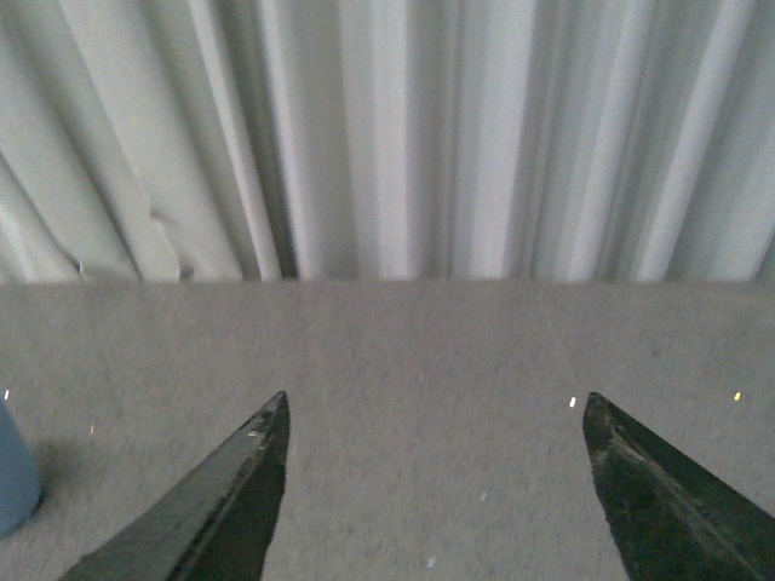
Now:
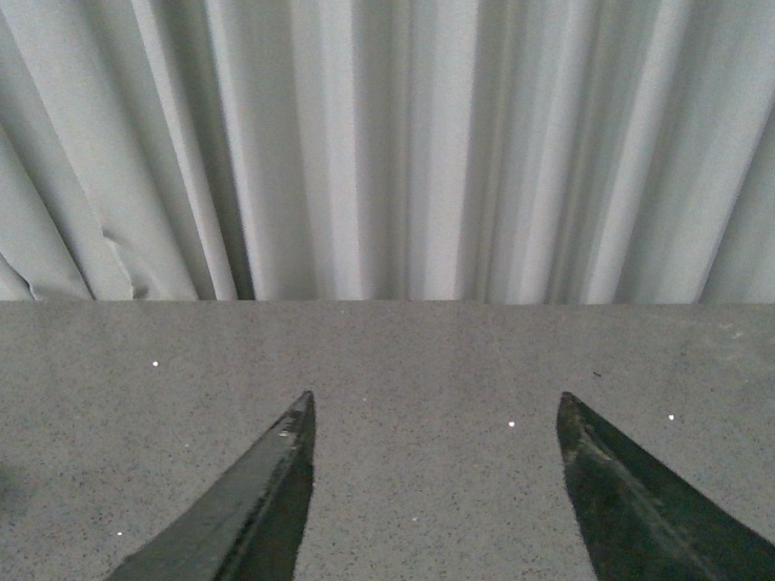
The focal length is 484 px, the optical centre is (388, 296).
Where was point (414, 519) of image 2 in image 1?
[482, 498]
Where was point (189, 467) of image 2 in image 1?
hidden
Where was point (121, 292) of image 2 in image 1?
[168, 271]
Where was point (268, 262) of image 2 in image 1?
[313, 241]
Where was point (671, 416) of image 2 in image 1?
[737, 396]
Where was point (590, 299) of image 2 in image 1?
[641, 275]
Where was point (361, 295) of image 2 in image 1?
[407, 273]
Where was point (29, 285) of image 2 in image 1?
[79, 265]
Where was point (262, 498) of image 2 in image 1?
on the gripper
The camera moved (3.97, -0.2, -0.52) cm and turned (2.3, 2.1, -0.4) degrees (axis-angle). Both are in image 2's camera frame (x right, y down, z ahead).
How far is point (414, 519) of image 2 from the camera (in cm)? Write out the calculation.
Match in image 1: (482, 498)
Lens distortion: small
Corrected for the turn = (482, 498) rotated by (-2.3, -2.1, 0.4) degrees = (464, 520)
Parallax in x = 464 - 414 = 50 px
Pixels from centre = 464 - 388 = 76 px
Depth = (focal length * move right - pixels from centre * move ahead) / parallax = (484 * 3.97 - 76 * (-0.52)) / 50 = (1921.48 - (-39.52)) / 50 = 1961 / 50 = 39.2 cm
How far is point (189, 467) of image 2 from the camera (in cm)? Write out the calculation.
Match in image 1: hidden, so can't triangulate
Estimated depth ≈ 43.6 cm
